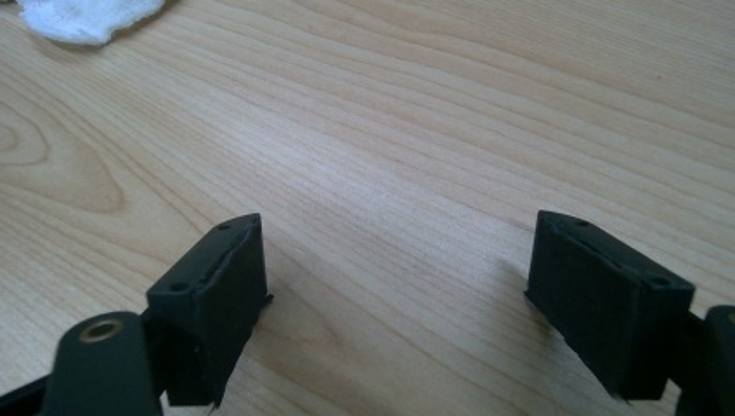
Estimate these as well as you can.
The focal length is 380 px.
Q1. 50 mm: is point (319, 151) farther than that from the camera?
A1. Yes.

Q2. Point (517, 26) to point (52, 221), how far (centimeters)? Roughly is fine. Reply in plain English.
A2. Between point (517, 26) and point (52, 221), the distance is 19 cm.

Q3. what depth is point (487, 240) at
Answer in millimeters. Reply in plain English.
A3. Point (487, 240) appears at a camera distance of 112 mm.

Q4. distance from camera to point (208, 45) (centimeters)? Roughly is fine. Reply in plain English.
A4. The range from the camera to point (208, 45) is 15 cm.

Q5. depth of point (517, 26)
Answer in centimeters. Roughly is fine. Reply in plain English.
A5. The distance between the lens and point (517, 26) is 16 cm.

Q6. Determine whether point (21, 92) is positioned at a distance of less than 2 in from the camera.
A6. No.

